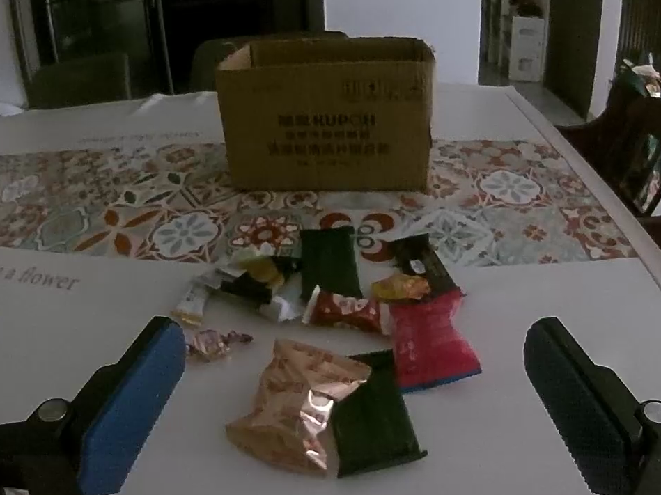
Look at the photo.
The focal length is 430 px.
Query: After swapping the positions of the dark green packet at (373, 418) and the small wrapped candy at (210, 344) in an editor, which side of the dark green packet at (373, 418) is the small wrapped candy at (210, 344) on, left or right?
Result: Right.
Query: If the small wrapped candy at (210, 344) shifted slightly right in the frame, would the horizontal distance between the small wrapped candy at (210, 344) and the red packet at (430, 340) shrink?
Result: Yes.
